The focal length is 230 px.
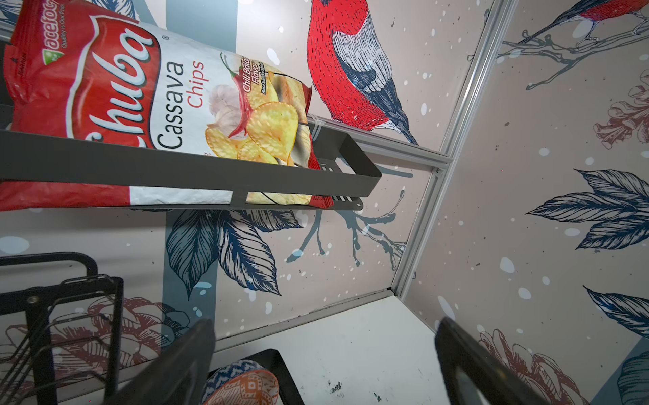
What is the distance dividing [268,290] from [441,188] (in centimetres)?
54.2

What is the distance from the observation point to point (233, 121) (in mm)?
247

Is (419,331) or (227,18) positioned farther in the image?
(419,331)

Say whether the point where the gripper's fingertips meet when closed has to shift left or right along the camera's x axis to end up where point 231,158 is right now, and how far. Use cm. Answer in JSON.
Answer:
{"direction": "left", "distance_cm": 8.3}

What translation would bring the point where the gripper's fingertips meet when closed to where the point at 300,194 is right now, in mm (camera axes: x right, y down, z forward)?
(-27, -54, 182)

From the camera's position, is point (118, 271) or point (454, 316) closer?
point (118, 271)

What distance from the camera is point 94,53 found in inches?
7.39

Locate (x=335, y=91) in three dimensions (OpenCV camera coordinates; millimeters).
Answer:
(23, -190, 436)

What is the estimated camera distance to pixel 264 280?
49.8 cm

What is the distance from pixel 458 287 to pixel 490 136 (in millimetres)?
387

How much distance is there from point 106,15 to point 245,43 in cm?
17.0

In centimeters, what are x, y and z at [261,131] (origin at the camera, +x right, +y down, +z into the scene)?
(-7.1, -7.1, 26.2)

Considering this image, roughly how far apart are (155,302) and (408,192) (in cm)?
62.1

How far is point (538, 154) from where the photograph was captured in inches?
19.63

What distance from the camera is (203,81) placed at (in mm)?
229

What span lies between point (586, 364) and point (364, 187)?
1.837ft

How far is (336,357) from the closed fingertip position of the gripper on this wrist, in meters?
0.461

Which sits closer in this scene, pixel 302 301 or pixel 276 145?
pixel 276 145

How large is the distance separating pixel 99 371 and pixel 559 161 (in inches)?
36.19

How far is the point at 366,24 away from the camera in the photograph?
16.69 inches

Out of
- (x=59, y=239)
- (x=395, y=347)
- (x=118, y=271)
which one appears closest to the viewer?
(x=59, y=239)

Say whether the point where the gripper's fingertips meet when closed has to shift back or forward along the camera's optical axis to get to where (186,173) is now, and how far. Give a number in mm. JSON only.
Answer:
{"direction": "forward", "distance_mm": 103}

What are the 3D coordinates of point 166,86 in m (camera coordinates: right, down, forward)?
(-0.148, -0.098, 0.215)

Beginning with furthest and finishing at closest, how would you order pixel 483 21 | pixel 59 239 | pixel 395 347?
1. pixel 483 21
2. pixel 395 347
3. pixel 59 239

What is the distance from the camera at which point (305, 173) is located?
0.255m

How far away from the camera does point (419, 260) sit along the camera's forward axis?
2.411ft

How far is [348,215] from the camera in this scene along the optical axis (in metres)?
0.570
